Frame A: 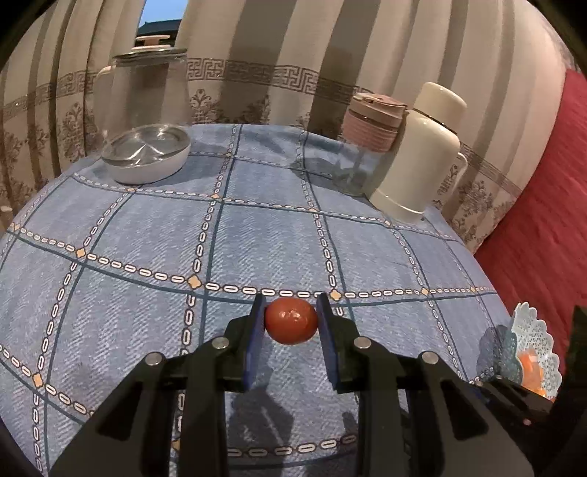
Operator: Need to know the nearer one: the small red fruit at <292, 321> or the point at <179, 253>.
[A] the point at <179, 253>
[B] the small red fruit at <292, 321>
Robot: B
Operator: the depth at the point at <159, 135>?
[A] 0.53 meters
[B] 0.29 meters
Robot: B
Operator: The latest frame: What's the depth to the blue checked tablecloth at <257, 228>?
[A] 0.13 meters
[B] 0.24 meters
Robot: B
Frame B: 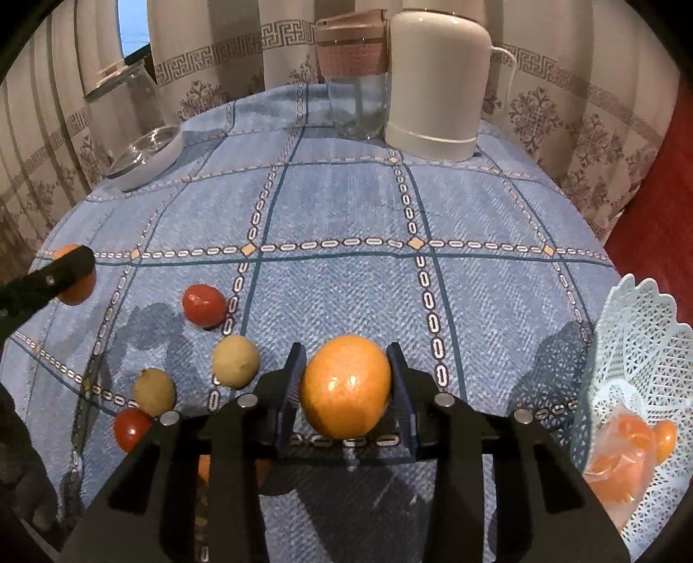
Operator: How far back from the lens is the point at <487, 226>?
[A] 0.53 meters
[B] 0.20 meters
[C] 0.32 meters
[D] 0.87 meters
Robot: B
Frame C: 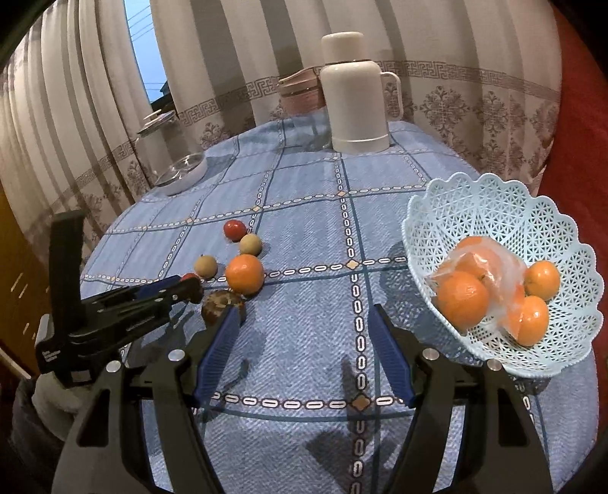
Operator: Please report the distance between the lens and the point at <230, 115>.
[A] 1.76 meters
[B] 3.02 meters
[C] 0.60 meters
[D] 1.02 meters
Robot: C
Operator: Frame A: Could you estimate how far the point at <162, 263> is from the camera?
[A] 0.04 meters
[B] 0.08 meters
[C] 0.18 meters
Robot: C
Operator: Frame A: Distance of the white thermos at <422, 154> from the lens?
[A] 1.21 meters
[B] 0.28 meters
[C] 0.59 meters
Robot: B
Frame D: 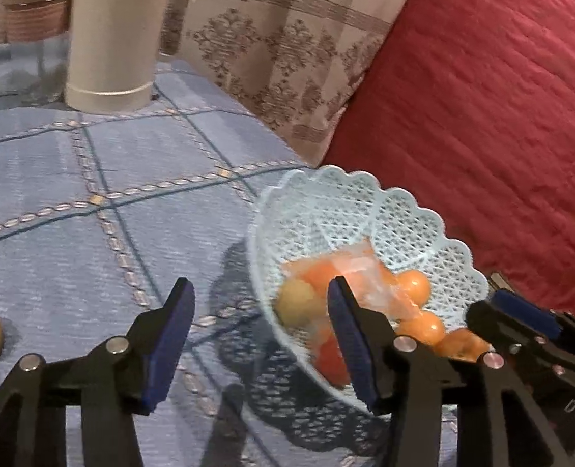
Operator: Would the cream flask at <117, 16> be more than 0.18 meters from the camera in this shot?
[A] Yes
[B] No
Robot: A
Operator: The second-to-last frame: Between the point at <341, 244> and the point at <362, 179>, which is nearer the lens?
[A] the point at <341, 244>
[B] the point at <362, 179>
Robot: A
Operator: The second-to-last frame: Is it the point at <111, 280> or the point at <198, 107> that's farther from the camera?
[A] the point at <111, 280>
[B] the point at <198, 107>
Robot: B
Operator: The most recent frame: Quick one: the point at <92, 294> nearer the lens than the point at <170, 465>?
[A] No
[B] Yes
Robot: A
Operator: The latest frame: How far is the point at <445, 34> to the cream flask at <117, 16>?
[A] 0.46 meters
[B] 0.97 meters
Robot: B
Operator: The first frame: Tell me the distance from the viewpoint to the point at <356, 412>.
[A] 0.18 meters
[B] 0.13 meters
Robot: B
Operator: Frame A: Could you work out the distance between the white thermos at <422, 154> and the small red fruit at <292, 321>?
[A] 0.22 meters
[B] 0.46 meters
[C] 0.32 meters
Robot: C
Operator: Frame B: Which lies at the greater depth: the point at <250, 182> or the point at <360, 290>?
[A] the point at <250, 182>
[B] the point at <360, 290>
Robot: A
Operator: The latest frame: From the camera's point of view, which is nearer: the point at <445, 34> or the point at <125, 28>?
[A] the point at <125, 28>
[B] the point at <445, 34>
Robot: A
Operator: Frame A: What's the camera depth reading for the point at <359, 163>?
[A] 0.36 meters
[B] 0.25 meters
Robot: A
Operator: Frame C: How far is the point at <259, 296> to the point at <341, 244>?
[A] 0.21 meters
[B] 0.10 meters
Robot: B
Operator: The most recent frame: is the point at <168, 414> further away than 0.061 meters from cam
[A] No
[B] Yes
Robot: B
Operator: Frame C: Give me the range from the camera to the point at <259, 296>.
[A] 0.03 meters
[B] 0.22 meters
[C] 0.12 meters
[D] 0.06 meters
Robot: B
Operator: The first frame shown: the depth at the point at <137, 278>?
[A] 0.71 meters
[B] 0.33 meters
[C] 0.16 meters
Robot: C
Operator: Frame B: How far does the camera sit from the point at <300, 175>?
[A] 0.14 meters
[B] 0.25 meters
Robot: B
